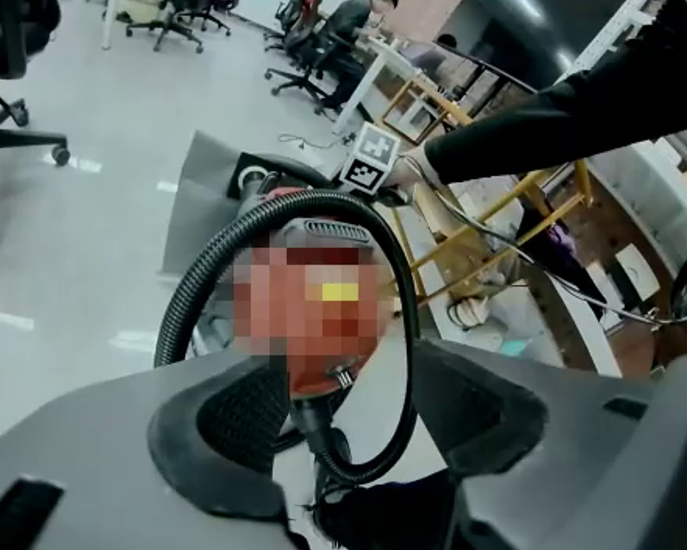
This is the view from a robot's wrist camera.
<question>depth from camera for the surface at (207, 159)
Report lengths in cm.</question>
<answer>36.7cm</answer>
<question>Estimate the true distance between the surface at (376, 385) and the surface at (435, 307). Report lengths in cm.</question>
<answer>35.4cm</answer>
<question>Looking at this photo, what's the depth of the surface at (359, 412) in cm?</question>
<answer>68.3cm</answer>
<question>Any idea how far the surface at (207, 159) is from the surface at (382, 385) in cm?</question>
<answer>79.7cm</answer>
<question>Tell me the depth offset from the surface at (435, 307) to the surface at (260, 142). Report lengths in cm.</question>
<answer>20.2cm</answer>
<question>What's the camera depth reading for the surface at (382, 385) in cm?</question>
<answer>77.1cm</answer>
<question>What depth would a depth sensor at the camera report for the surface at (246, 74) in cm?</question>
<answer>142.8cm</answer>
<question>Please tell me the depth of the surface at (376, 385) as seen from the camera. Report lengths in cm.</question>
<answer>75.9cm</answer>
